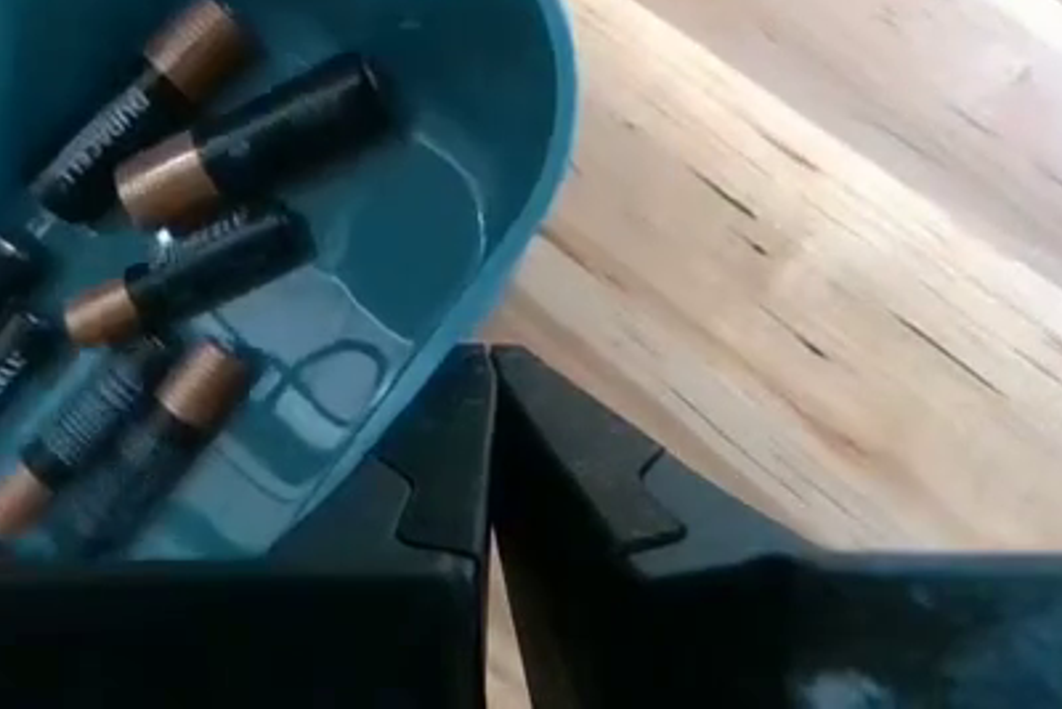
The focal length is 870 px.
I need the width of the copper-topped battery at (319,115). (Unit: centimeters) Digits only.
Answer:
1.5
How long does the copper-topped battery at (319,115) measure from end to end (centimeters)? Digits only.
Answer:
4.8
